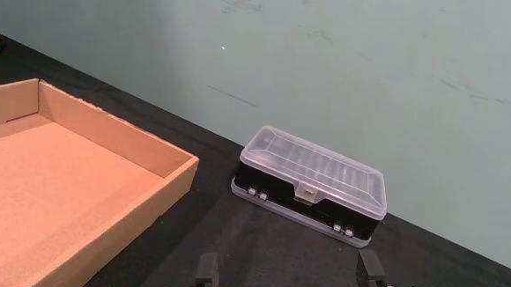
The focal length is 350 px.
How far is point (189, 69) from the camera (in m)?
0.744
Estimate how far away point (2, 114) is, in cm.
33.9
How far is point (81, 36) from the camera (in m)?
0.808
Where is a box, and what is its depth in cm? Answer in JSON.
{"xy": [322, 189], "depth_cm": 34.2}
